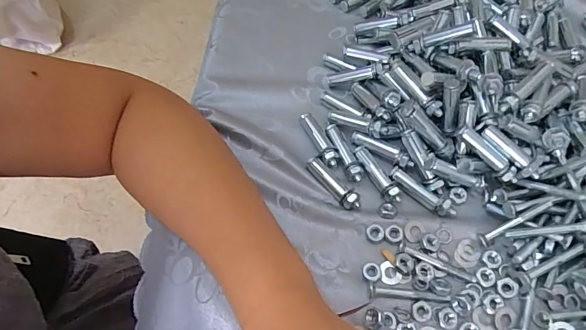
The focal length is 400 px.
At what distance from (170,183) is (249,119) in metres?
0.12

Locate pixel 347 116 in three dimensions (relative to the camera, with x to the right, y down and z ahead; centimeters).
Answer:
(4.6, -4.1, 34.1)

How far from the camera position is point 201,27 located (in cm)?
145.0

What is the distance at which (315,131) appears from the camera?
1.117ft

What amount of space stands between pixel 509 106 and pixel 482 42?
6.7 cm

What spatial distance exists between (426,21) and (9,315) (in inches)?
16.02

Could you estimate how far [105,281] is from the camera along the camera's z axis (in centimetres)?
45.2

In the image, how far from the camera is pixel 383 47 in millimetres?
373

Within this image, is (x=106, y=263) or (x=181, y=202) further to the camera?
(x=106, y=263)

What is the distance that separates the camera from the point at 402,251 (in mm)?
287

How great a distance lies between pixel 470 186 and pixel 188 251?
0.22 meters

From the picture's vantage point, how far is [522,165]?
296 millimetres

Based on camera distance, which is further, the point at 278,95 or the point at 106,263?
the point at 106,263

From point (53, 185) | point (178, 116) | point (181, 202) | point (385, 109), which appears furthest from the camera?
point (53, 185)

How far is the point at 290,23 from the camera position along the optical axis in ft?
1.37

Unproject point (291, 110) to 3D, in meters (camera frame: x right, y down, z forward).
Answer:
(-0.001, -0.049, 0.358)

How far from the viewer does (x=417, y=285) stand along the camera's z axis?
280mm

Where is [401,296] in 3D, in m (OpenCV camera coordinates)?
(0.075, 0.091, 0.276)

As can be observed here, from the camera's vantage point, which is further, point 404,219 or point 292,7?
point 292,7

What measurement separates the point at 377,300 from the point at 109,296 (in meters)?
0.31

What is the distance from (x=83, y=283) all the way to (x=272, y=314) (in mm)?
338

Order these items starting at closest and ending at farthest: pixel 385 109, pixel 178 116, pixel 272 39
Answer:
pixel 178 116, pixel 385 109, pixel 272 39

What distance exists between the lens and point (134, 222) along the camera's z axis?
1.12 metres
